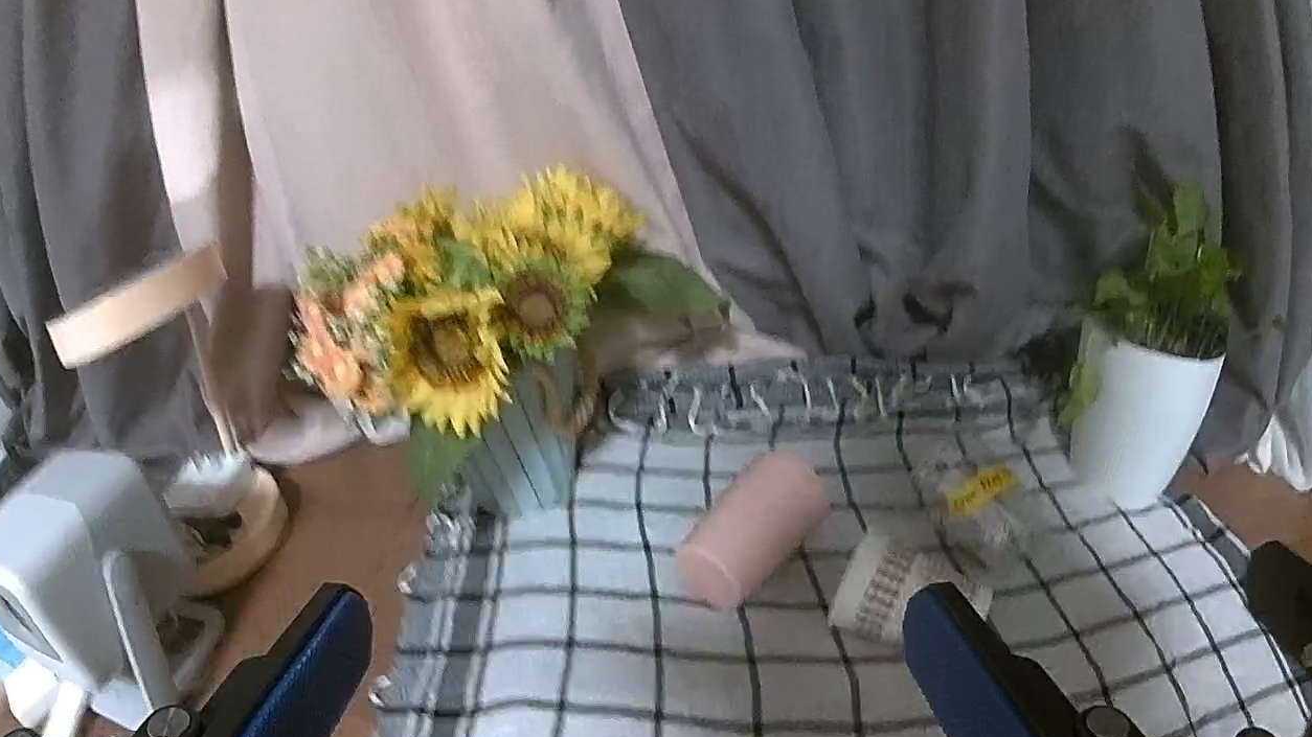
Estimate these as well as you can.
Estimate, in the real 3D scene, the distance from the green plant near (1170,303) to the pink cup near (763,515).
37.5 cm.
Give me the depth of the green plant near (1170,303).
37.5 cm.
Actual length of the pink cup near (763,515), please.
12.7 cm.
